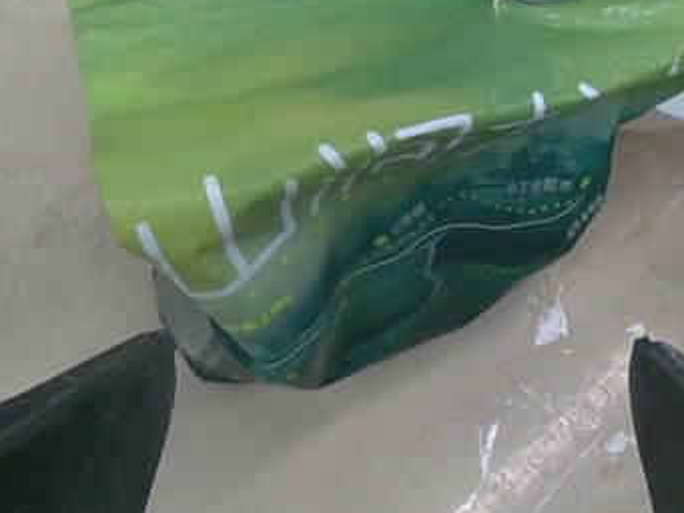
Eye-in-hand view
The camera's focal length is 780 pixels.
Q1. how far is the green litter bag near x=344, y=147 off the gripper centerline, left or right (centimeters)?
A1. Left: 1.7 cm.

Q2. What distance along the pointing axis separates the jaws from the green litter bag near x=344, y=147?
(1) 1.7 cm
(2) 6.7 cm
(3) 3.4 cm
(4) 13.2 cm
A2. (2) 6.7 cm

